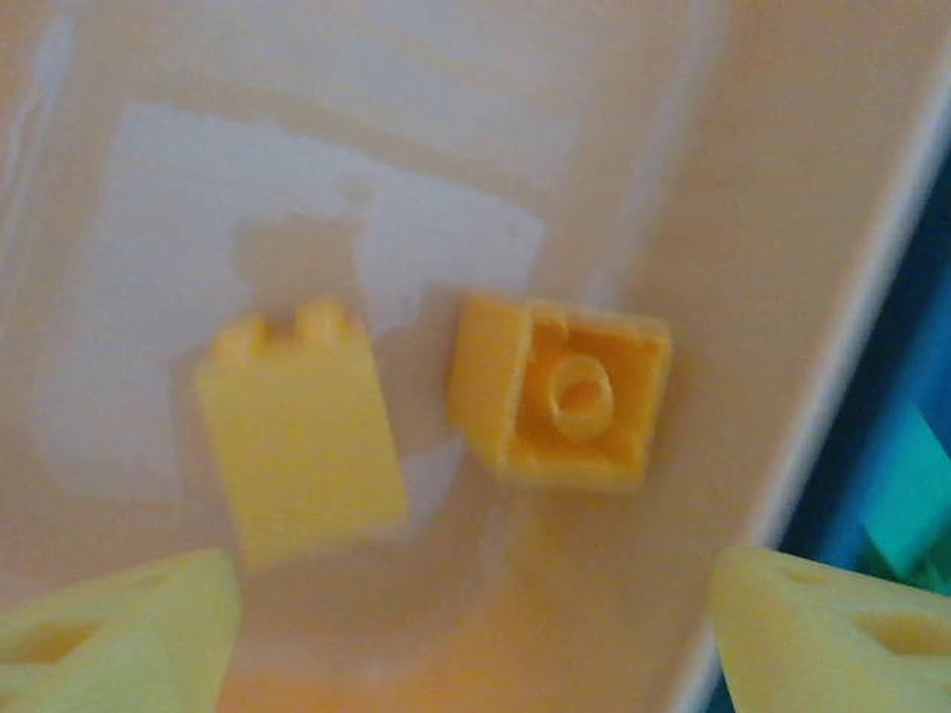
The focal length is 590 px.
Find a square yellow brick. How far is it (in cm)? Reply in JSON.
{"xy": [556, 385], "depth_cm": 11.8}
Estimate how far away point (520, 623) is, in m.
0.144
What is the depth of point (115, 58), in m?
0.116
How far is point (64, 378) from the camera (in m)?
0.124
